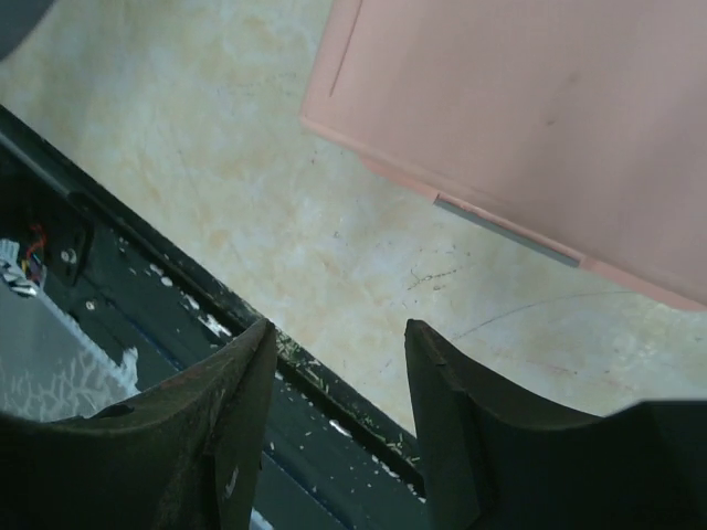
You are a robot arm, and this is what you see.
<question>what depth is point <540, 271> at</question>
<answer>Estimated at 23.1 cm.</answer>
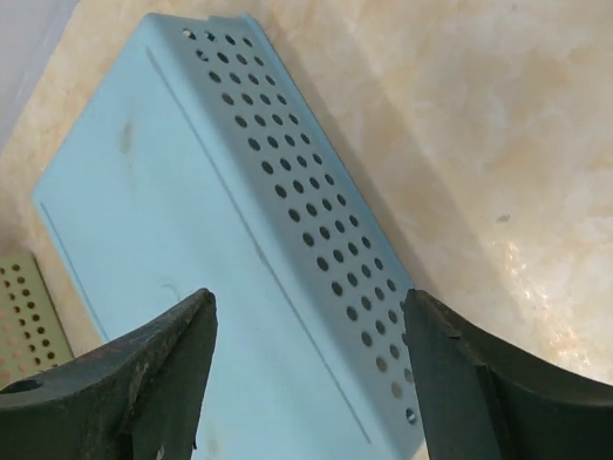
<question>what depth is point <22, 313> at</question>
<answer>Estimated at 49.2 cm.</answer>
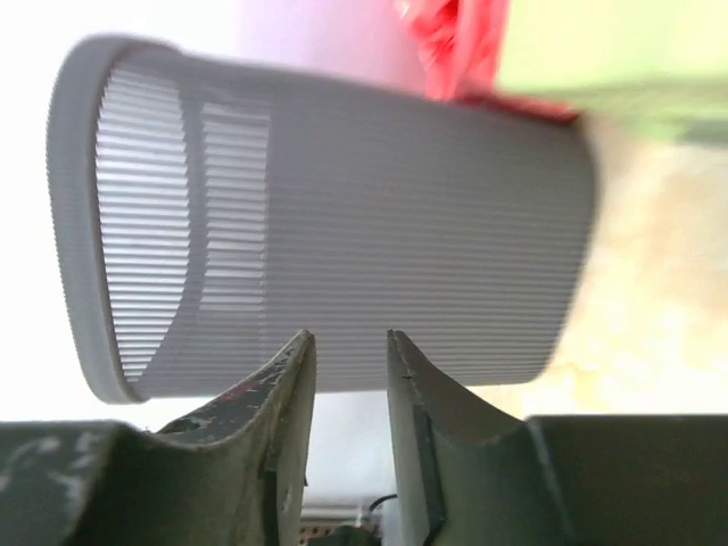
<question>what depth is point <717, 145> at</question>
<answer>Estimated at 18.6 cm.</answer>
